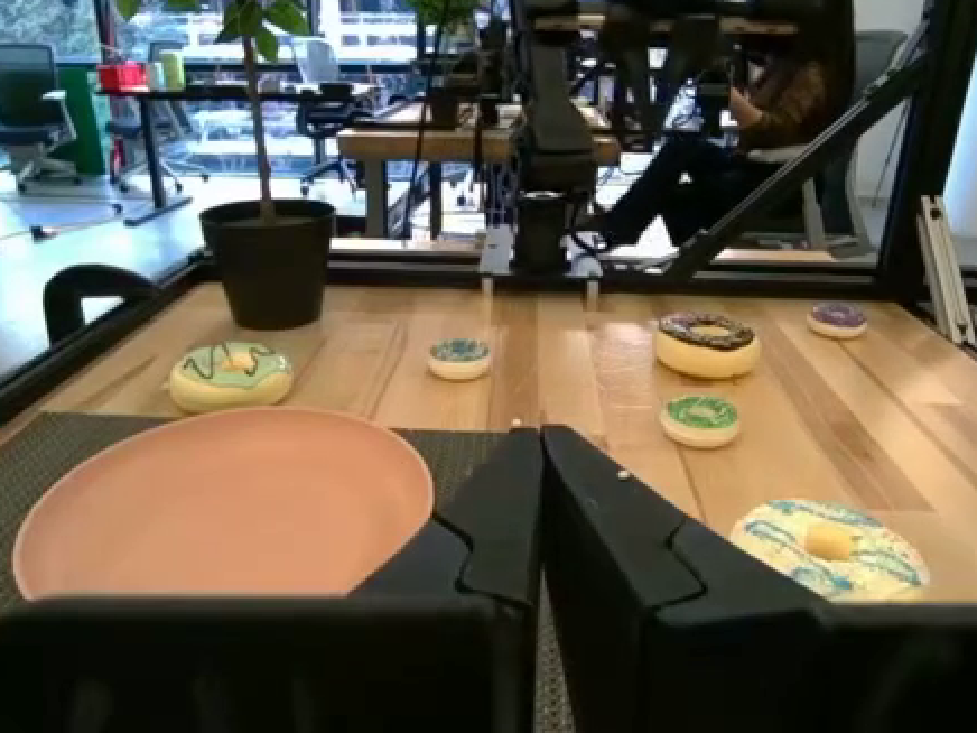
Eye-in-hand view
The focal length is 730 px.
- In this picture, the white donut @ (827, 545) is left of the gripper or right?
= right
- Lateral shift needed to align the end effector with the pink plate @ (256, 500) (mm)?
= left by 131
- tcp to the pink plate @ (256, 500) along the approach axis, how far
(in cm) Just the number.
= 24.1
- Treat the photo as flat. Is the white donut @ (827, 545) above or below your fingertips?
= below
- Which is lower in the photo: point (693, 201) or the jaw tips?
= the jaw tips
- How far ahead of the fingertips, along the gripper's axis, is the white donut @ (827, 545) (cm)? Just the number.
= 18.2
